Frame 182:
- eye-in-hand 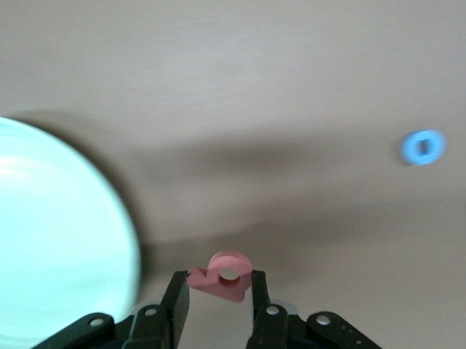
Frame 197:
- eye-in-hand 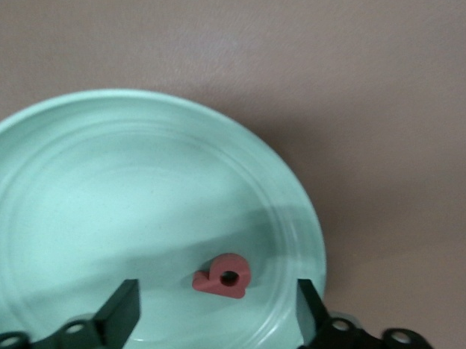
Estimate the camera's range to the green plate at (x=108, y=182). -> 15.7 centimeters
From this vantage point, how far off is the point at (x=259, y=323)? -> 17.6 centimeters
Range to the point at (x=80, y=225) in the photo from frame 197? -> 16.2 centimeters
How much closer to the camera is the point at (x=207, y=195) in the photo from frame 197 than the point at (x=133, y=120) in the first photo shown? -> 4.7 centimeters
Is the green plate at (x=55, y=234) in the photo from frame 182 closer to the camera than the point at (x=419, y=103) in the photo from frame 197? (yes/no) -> No
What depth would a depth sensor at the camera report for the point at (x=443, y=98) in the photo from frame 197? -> 15.9 centimeters
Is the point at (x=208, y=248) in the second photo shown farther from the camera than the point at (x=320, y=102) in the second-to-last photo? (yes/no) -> No
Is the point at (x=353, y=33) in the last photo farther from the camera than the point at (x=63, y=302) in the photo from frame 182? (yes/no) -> No
